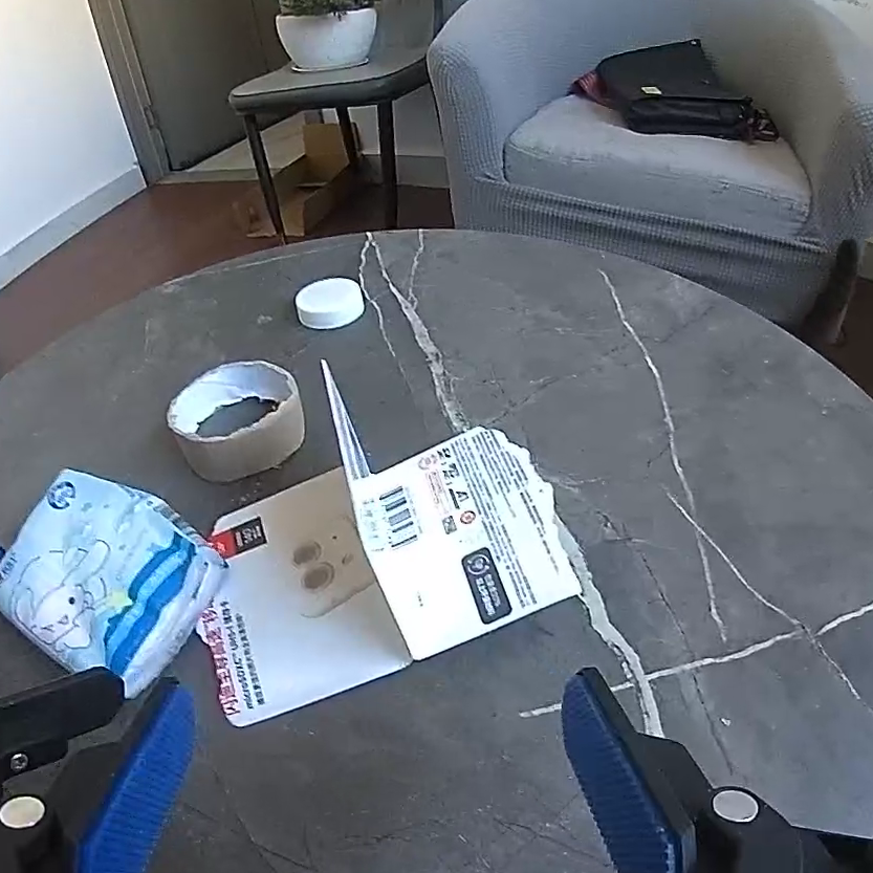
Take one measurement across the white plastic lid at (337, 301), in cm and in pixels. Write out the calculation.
Real span: about 3.0 cm
Edge pixels: (297, 310), (363, 297)
Apparent span = sqrt((363 - 297)^2 + (310 - 297)^2) = 67 px
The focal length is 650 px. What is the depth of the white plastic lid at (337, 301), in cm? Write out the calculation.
Depth = focal length * real span / apparent span = 650 * 3.0 / 67 = 29.1 cm
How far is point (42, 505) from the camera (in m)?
0.202
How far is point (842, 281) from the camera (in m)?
0.736
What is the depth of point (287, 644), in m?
0.178
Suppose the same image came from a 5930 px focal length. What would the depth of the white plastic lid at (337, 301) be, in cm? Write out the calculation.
Depth = focal length * real span / apparent span = 5930 * 3.0 / 67 = 265.5 cm
